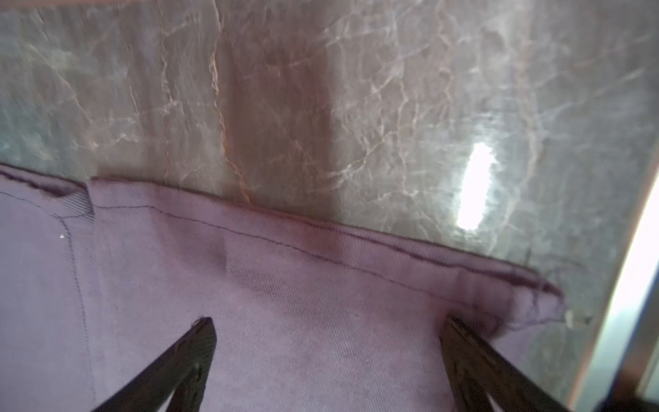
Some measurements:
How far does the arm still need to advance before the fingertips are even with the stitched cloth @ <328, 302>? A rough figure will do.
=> 2 cm.
